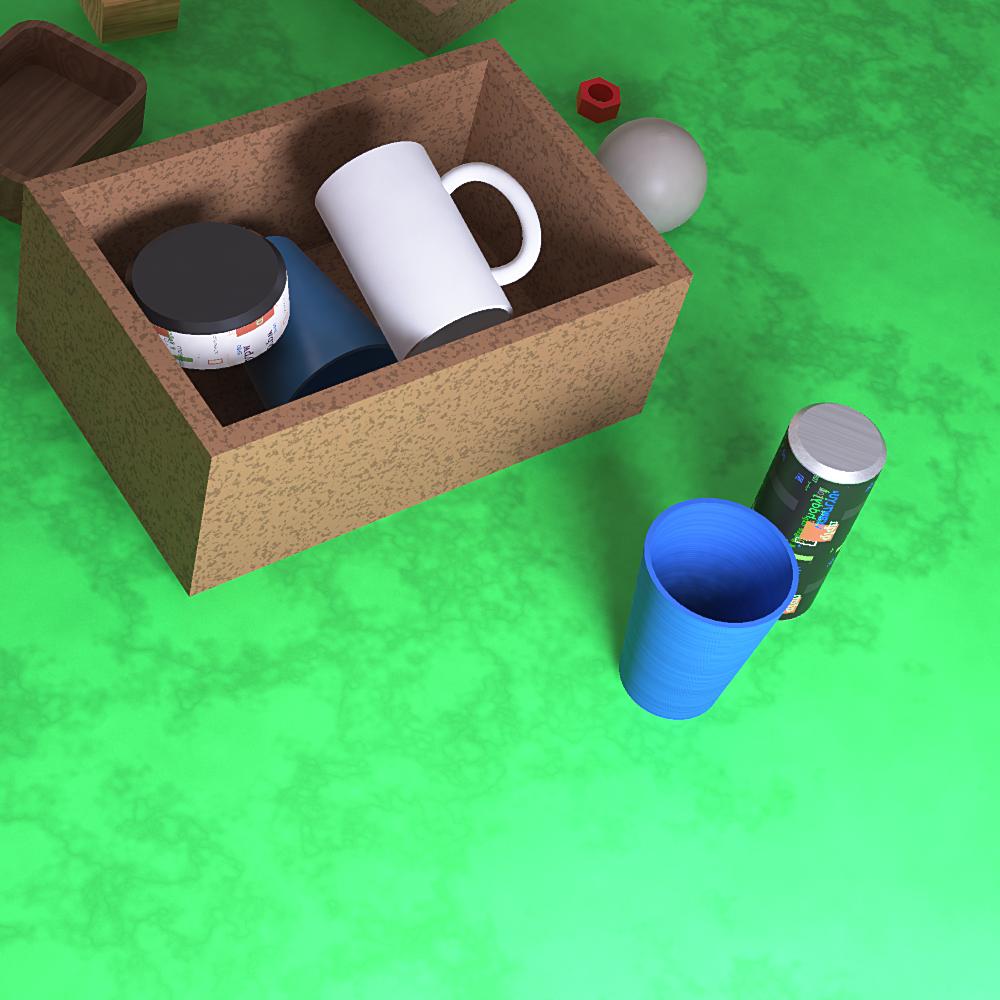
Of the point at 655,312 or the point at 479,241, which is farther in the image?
the point at 479,241

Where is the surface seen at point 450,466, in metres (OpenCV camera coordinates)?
(-0.027, -0.018, 1.316)

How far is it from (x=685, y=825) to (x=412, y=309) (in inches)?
11.91

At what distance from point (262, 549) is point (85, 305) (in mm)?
157

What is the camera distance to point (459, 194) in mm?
1460

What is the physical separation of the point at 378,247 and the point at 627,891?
358mm

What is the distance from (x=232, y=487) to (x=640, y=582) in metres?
0.211

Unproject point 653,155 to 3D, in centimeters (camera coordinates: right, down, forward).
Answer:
(9.2, -20.6, 143.5)

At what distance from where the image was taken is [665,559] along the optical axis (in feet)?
4.109

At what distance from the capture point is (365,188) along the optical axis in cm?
127.0

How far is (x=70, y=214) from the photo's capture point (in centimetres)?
124.5

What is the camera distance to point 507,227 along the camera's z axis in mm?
1426

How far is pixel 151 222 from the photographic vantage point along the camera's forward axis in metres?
1.316

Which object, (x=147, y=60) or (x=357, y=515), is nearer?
(x=357, y=515)

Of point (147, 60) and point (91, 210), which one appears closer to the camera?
point (91, 210)

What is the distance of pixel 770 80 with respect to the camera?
5.249ft

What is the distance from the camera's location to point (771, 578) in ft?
4.056

